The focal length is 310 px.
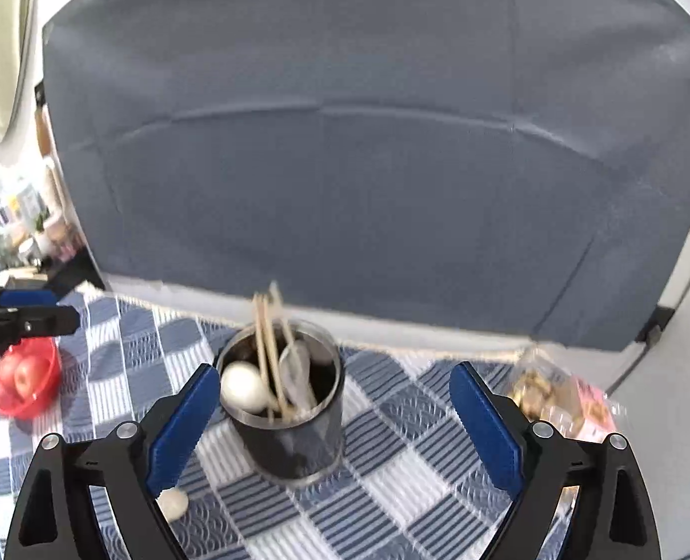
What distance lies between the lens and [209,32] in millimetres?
249

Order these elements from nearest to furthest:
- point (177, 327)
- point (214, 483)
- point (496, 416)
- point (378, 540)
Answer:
1. point (496, 416)
2. point (378, 540)
3. point (214, 483)
4. point (177, 327)

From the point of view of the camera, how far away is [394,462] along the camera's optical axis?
0.31m

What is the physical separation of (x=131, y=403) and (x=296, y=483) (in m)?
0.26

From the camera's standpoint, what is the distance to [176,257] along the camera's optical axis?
1.592ft

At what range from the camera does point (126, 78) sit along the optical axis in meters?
0.29

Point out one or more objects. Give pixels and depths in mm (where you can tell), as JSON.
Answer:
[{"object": "black metal cup", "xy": [291, 445], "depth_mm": 209}, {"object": "blue checked tablecloth", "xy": [381, 495], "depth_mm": 276}, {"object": "red bowl", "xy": [26, 381]}, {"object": "clear snack bag", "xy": [562, 400]}, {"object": "grey fabric backdrop", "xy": [357, 151], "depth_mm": 321}]

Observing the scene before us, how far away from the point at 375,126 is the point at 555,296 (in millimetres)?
346

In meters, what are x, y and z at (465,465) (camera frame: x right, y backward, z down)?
(0.147, -0.299, 0.220)

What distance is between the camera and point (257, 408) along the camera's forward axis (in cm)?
23.6

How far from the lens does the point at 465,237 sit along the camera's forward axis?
35.9cm

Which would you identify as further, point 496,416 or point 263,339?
point 263,339

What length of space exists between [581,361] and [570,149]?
15.32 inches

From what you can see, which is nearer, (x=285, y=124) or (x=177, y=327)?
(x=285, y=124)

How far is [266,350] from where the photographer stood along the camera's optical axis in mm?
261

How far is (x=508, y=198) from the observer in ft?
1.03

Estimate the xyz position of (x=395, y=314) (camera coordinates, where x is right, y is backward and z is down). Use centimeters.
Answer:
(7.8, -46.5, 5.3)

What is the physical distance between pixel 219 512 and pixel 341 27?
1.744ft
